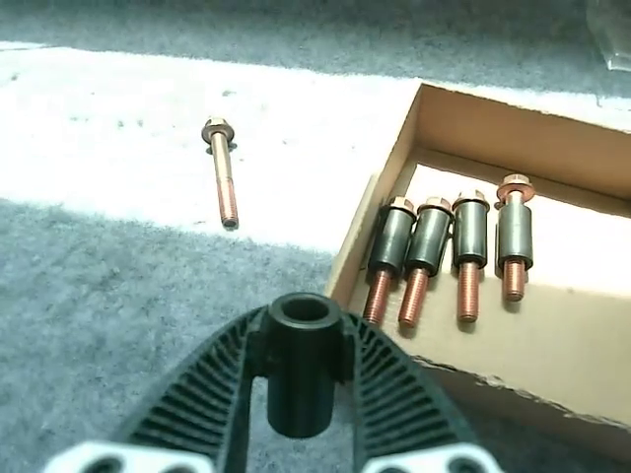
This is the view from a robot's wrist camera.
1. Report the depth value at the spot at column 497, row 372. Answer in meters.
0.211m
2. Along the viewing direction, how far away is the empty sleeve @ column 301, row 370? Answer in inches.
4.5in
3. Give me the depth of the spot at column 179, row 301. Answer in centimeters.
23.2cm
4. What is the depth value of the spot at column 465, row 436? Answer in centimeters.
8.2cm
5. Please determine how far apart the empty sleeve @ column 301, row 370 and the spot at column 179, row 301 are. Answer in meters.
0.137m
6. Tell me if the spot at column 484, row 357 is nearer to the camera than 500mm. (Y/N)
Y
